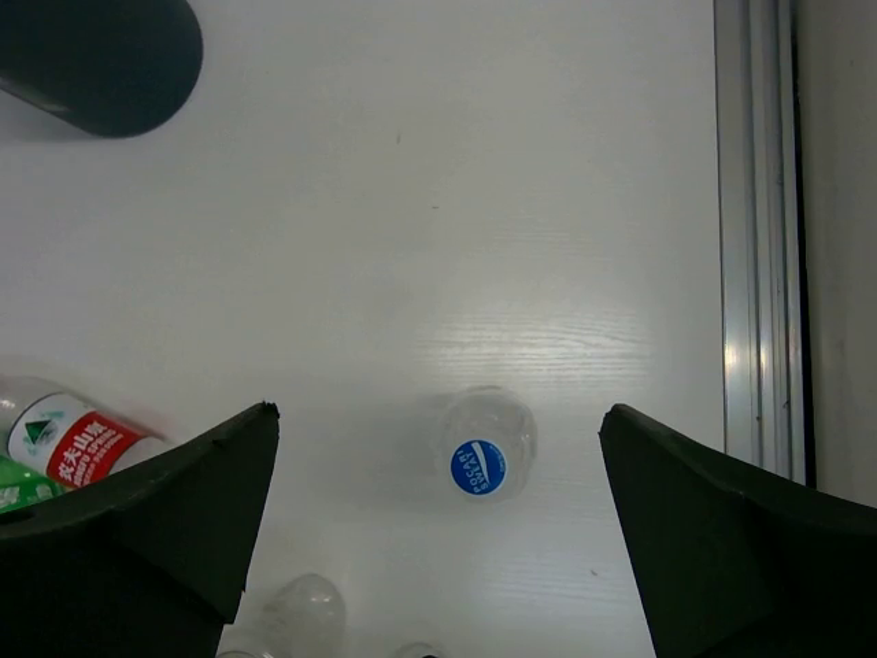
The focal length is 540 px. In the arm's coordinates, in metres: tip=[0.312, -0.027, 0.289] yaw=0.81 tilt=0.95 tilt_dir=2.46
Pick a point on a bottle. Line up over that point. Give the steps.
Bottle: at (56, 435)
Where the gripper would land: (480, 395)
Gap right in the image ≈ -0.330 m
Gap up in the image ≈ -0.029 m
Image right, in the arm's axes = (cos(yaw), sin(yaw)) = (cos(0.81), sin(0.81)) = (0.689, 0.724)
Image up, in the arm's axes = (-sin(yaw), cos(yaw)) = (-0.724, 0.689)
Move = gap right × image right + gap up × image up = -0.330 × (0.689, 0.724) + (-0.029) × (-0.724, 0.689) = (-0.206, -0.259) m
Target = tip + move = (0.312, -0.027) + (-0.206, -0.259) = (0.106, -0.286) m
Length of the move = √((-0.206)² + (-0.259)²) = 0.331 m
Lined up before moving (within 0.02 m)? 0.331 ≥ 0.02, so no
